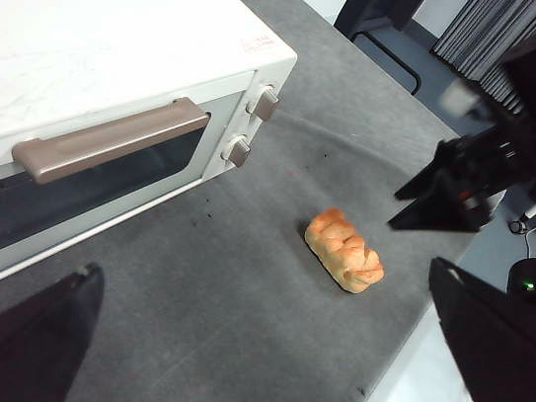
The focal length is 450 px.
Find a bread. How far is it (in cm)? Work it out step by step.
Position in the image: (353, 264)
Opposite edges: (314, 217), (370, 284)
Size in pixels = √((370 - 314)² + (284 - 217)²) = 87 px
Physical size ≈ 10.3 cm
Distance from the camera = focal length × physical size / size in pixels = 450 × 10.3 / 87 = 53.3 cm
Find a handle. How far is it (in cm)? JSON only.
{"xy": [57, 157], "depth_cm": 26.6}
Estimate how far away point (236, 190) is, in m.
0.58
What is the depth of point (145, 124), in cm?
31.4
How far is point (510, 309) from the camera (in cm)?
8.9
